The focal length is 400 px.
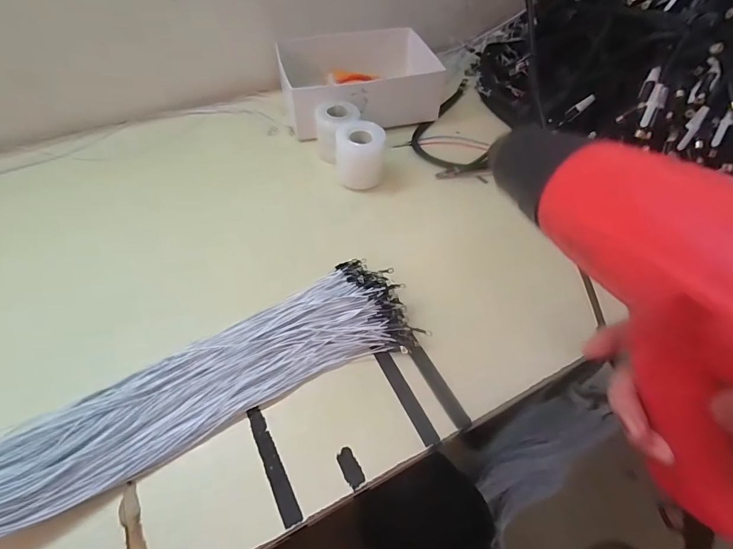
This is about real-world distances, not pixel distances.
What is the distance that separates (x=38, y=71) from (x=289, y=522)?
654 mm

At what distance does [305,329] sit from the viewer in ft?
1.254

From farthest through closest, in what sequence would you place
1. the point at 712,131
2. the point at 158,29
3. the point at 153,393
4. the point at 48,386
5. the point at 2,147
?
the point at 158,29 → the point at 2,147 → the point at 48,386 → the point at 712,131 → the point at 153,393

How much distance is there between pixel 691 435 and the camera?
214 mm

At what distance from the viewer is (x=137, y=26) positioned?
24.97 inches

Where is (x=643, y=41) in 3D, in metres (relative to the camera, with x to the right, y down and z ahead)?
(0.303, -0.256, 0.432)

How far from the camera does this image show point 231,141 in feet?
2.469

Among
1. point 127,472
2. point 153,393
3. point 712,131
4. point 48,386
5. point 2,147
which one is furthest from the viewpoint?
point 2,147

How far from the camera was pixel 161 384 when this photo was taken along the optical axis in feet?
1.143

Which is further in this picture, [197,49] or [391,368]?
[197,49]

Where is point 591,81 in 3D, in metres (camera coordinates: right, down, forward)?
(0.280, -0.240, 0.492)

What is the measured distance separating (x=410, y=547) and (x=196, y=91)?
808 mm

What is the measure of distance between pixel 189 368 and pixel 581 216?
1.088ft

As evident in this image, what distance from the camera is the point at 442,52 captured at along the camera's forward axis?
76.3 cm

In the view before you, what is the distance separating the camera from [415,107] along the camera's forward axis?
0.587 m

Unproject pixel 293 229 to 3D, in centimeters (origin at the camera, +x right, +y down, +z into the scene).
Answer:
(-15.1, -9.2, 81.6)

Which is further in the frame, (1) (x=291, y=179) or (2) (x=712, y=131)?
(1) (x=291, y=179)

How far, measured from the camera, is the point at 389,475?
331mm

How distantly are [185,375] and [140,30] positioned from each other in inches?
23.62

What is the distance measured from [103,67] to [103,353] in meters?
0.439

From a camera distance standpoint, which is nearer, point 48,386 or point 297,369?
point 297,369

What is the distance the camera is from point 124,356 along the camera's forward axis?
0.568m

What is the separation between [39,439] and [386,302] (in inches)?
12.15
